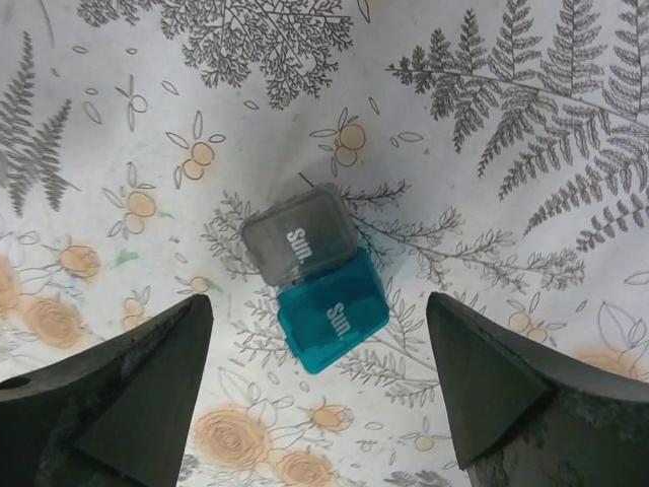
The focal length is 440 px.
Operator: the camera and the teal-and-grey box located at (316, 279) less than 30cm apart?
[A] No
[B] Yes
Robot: [B] Yes
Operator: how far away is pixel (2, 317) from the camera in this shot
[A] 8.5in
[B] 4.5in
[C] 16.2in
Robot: [A] 8.5in
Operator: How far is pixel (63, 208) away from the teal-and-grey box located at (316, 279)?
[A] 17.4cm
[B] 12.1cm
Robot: [B] 12.1cm
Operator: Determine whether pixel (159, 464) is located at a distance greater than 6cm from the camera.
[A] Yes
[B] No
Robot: [A] Yes
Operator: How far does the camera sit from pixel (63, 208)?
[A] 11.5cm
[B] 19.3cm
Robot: [B] 19.3cm
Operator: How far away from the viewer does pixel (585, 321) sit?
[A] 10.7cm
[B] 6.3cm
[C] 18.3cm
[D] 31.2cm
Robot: [C] 18.3cm
